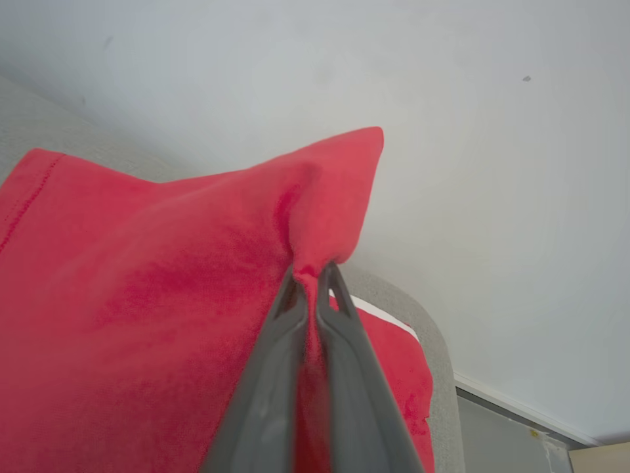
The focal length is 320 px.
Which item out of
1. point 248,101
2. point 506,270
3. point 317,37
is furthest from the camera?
point 506,270

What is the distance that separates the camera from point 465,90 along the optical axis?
1.081ft

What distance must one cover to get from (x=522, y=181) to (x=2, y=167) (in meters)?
0.480

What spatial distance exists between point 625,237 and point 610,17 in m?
0.265

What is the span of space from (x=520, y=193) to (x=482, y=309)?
21.7 cm

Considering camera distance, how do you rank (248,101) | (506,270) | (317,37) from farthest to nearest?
(506,270) → (248,101) → (317,37)

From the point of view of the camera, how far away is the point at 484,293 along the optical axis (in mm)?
490

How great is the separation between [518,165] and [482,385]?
0.512m

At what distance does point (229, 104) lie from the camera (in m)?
0.386

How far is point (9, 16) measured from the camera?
0.365 metres

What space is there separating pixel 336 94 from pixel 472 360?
54.7 cm

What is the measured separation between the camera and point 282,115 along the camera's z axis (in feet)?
1.252

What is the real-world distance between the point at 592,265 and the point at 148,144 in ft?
2.045

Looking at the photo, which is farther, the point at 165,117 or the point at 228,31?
the point at 165,117

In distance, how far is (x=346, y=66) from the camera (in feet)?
1.109

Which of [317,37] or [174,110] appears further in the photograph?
[174,110]

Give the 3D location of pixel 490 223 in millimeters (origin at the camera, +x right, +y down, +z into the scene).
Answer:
(230, -17, 416)

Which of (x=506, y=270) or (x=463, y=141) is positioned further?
(x=506, y=270)

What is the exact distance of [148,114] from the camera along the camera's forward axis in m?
0.411

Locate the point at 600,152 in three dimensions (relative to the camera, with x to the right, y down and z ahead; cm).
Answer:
(30.7, -9.1, 33.6)

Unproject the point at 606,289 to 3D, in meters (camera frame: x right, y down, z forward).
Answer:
(0.425, 0.076, 0.442)

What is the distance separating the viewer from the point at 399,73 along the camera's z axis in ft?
1.090

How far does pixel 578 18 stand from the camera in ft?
0.904
